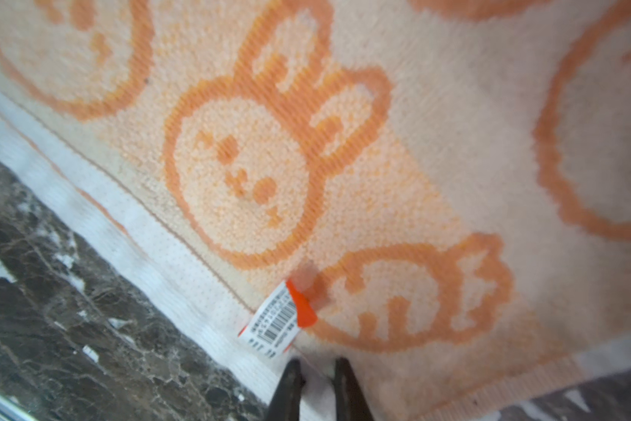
<question>In image coordinates, must the barcode label move up or down to reach the cloth at 430,157?</question>
<answer>up</answer>
<question>Relative to the barcode label, is the cloth at 430,157 on the left or the right in the image?</question>
<answer>right</answer>
